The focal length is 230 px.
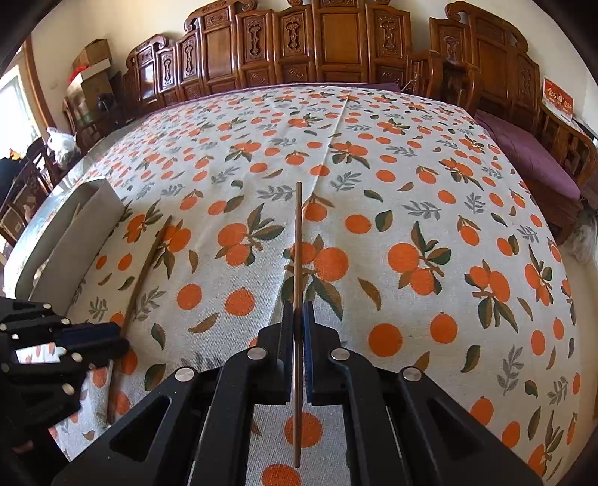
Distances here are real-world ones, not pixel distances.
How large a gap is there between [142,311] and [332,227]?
171 millimetres

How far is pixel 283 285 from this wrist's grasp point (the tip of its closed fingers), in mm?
31

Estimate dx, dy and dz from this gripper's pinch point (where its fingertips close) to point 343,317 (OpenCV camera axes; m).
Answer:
(0.027, 0.004, 0.008)

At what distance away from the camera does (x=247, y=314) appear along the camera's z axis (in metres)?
0.145

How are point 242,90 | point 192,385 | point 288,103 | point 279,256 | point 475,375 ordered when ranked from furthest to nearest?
point 242,90, point 288,103, point 279,256, point 475,375, point 192,385

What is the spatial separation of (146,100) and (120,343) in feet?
6.539

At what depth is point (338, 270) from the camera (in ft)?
0.519

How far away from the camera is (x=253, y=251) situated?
0.176 meters

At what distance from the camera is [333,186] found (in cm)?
21.4

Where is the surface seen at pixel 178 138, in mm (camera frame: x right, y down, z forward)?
(-234, -224, 370)

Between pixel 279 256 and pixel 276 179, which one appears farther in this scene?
pixel 276 179

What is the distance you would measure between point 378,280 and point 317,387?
9.9 centimetres

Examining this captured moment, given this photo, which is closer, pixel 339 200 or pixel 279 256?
pixel 279 256

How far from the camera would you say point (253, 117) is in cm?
36.8

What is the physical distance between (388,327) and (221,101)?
0.651 metres

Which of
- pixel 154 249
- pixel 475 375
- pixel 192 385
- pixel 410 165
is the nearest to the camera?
pixel 192 385

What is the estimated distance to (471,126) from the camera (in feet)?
1.026

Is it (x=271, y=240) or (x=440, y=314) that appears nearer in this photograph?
(x=440, y=314)

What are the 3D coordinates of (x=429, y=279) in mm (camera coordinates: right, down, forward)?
(94, 20, 144)

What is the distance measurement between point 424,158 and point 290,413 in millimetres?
290

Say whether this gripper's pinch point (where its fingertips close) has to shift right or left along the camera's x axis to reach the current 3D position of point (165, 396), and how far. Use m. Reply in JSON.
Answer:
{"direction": "left", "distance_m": 0.044}

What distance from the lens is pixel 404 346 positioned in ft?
0.394

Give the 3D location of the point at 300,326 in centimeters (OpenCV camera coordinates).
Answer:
(0.1, 3.7, 11.0)

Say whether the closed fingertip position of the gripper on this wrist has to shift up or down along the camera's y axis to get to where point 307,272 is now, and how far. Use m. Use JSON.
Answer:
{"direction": "up", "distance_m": 0.023}

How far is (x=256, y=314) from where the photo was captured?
14.5 centimetres

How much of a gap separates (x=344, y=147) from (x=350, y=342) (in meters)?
0.228

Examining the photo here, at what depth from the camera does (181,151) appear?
322 mm
